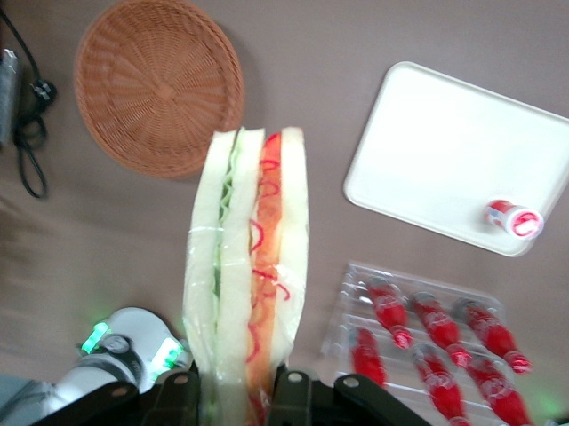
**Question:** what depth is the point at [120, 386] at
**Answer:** About 10.6 centimetres.

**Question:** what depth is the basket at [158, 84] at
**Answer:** About 61.4 centimetres.

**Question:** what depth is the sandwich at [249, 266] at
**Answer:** About 13.5 centimetres.

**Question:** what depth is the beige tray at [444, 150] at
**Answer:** About 63.0 centimetres.

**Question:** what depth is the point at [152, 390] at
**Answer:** About 11.3 centimetres.

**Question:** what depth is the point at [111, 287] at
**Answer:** About 74.8 centimetres.

